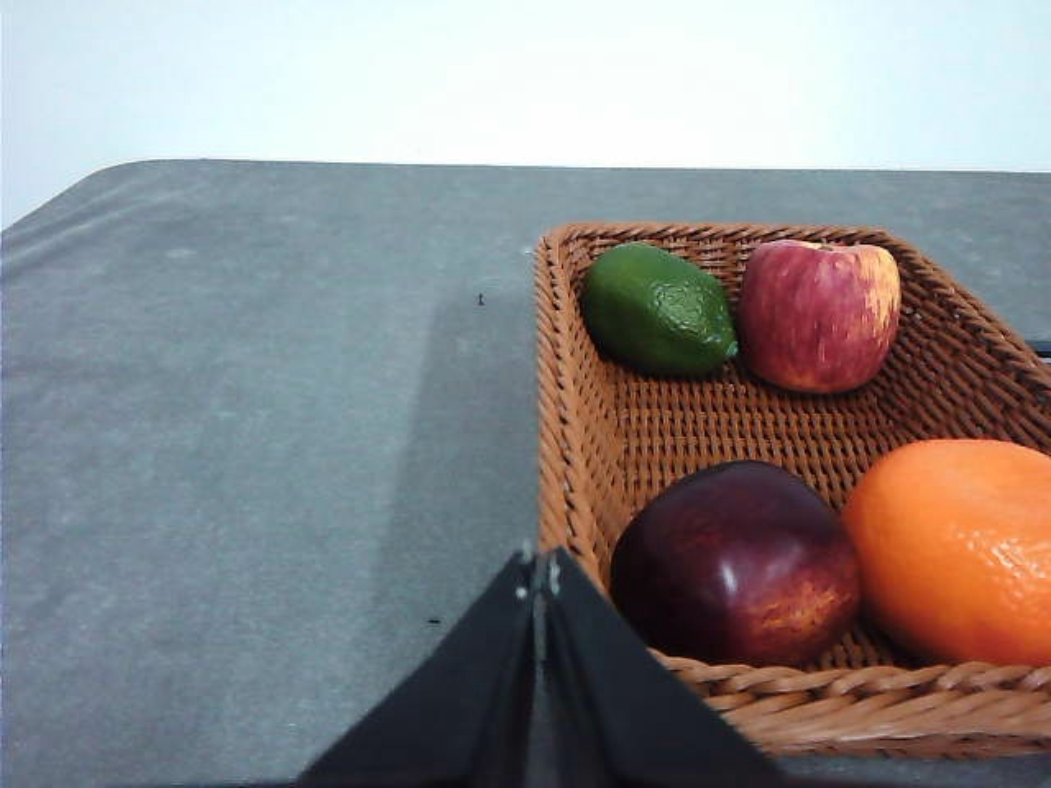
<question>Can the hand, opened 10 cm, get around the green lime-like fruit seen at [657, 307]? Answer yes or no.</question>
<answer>yes</answer>
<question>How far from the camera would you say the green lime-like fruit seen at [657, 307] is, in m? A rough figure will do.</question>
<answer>Close to 0.35 m.</answer>
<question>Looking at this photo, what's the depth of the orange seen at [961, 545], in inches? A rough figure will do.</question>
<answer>Looks like 8 in.</answer>
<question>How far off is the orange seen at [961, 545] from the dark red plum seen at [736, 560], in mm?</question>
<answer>Best guess: 64 mm.</answer>
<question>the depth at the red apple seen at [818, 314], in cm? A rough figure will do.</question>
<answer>I'd estimate 33 cm.</answer>
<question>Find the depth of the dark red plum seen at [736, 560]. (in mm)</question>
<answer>196 mm.</answer>
